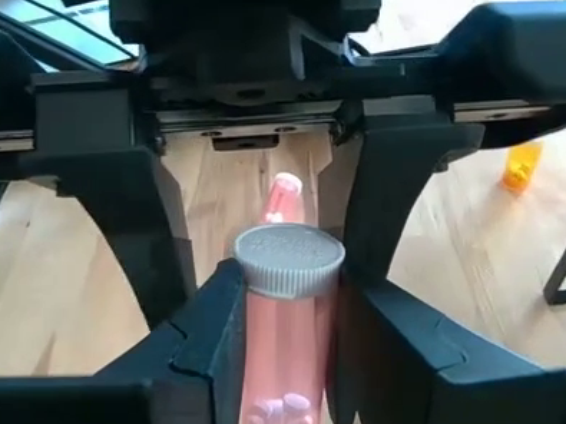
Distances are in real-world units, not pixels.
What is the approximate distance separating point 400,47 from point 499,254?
288 mm

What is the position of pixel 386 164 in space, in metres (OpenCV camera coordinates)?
(0.026, -0.012, 0.120)

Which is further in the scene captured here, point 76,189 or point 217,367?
point 76,189

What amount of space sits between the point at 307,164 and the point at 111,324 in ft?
0.787

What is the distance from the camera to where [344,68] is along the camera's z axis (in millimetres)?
118

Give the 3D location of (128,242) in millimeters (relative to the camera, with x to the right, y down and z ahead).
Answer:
(-41, 8, 119)

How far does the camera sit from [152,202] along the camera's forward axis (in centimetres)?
11.3

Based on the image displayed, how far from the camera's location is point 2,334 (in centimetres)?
39.9

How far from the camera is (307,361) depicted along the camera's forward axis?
0.341 feet

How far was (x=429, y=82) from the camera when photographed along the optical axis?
0.122m

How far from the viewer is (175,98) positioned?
0.114 m

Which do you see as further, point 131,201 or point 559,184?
point 559,184

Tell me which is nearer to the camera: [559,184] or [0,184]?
[559,184]

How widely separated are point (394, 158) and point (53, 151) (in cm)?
8.2

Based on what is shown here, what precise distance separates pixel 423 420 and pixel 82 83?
95 mm

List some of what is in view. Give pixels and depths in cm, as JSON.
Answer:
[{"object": "pink bottle", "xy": [283, 350], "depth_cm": 10.2}]

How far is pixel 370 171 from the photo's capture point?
0.394ft

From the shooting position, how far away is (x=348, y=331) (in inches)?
3.64
